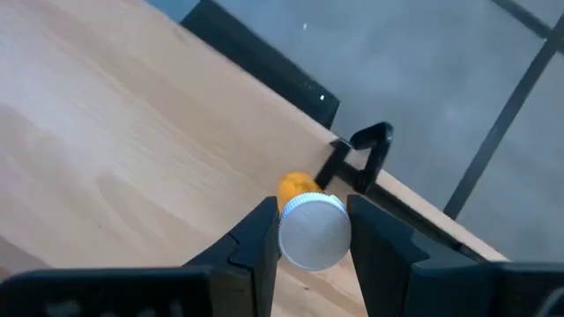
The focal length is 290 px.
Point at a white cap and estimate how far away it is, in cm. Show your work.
Pixel: (314, 230)
Edges: (314, 193), (314, 269)
Size in pixels = 269 - 193 = 76 px
Real size: about 2.6 cm
Depth = focal length * real size / size in pixels = 290 * 2.6 / 76 = 9.9 cm
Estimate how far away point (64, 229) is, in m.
0.211
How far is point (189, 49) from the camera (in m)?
0.237
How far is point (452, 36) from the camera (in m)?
1.353
